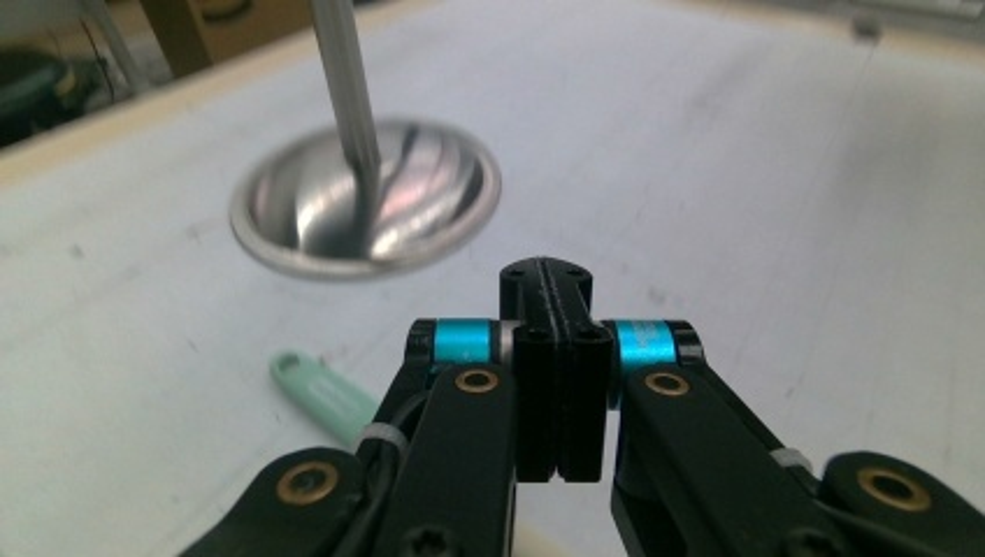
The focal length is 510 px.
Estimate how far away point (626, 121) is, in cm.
34.1
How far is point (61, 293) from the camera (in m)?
0.23
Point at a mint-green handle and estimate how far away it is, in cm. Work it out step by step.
Location: (333, 400)
Edge pixels: (306, 409), (334, 372)
Size in pixels = sqrt((334 - 306)^2 + (409 - 372)^2) = 46 px
True size ≈ 1.7 cm
Depth = focal length * true size / size in pixels = 510 * 1.7 / 46 = 18.8 cm
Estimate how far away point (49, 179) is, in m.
0.30
